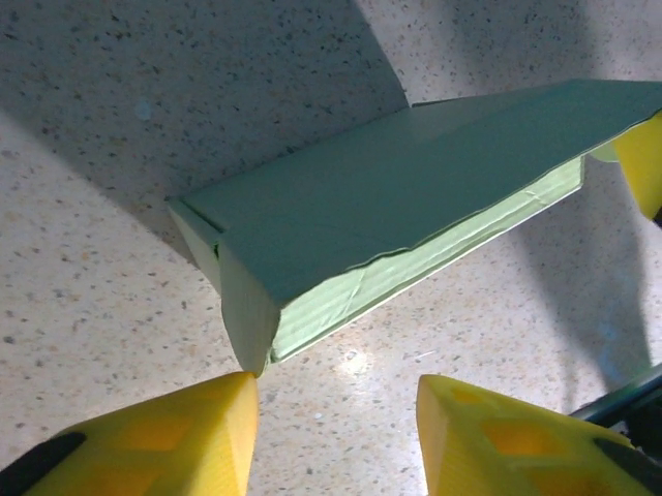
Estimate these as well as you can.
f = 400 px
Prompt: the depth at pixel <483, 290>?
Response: Approximately 28.8 centimetres

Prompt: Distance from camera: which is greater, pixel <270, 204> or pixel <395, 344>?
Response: Pixel <395, 344>

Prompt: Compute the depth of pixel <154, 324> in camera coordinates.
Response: Approximately 19.8 centimetres

